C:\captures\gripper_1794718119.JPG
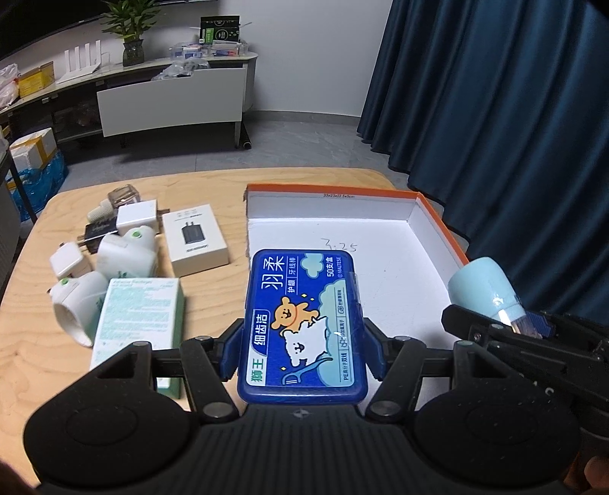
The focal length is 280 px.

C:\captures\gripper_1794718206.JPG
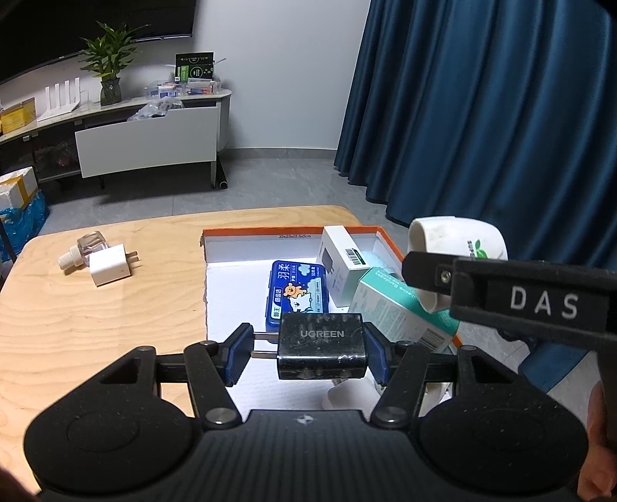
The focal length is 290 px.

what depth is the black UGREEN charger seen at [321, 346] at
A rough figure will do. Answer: 13 cm.
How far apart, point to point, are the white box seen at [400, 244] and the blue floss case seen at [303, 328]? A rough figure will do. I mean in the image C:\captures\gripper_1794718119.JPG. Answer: 24 cm.
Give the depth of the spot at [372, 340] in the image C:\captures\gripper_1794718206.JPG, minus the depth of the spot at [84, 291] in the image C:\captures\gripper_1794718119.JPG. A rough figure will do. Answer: -6 cm.
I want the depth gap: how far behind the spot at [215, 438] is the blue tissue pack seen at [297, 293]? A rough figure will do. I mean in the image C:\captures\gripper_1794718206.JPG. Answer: 22 cm.
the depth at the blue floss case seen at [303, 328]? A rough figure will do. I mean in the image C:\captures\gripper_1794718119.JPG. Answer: 12 cm.
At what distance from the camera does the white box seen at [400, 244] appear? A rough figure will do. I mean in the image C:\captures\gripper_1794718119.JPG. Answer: 32 cm.
